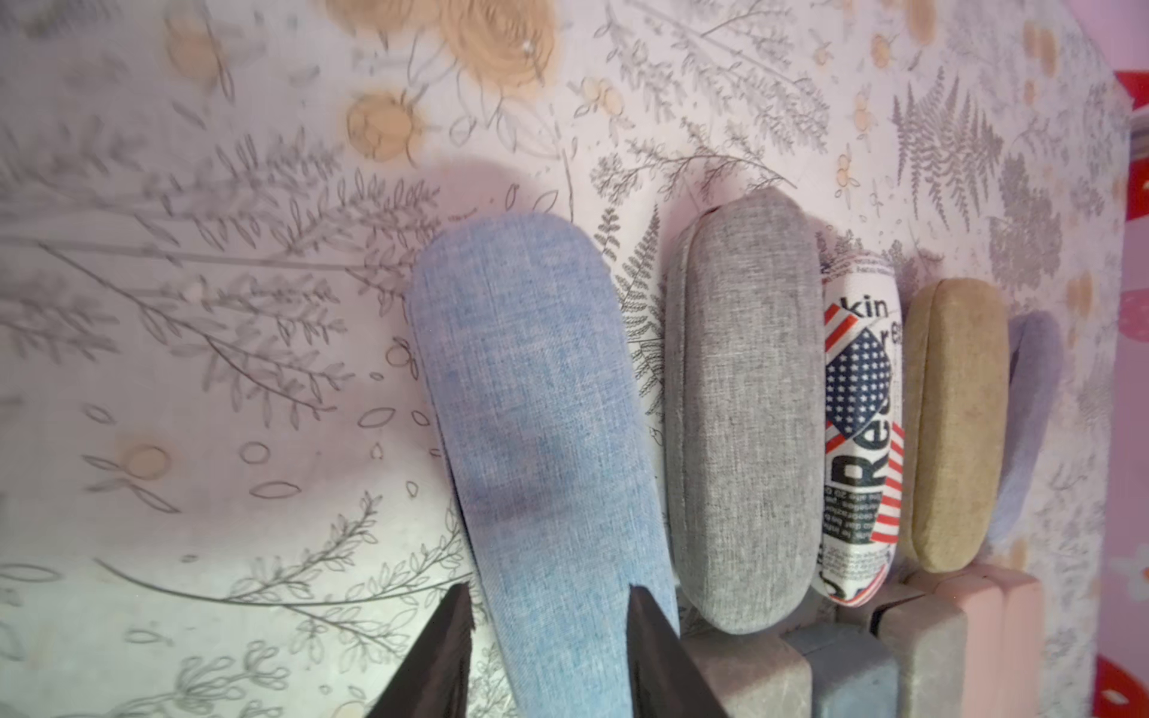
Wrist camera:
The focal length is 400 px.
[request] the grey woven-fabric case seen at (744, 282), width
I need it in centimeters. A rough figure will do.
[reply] I'd estimate 6 centimeters.
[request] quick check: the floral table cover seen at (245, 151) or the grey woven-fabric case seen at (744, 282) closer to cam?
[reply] Going with the floral table cover.
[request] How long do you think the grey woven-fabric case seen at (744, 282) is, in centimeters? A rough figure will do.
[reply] Looks like 16 centimeters.
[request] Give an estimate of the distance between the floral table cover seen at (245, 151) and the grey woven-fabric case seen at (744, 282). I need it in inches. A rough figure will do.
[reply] I get 6 inches.
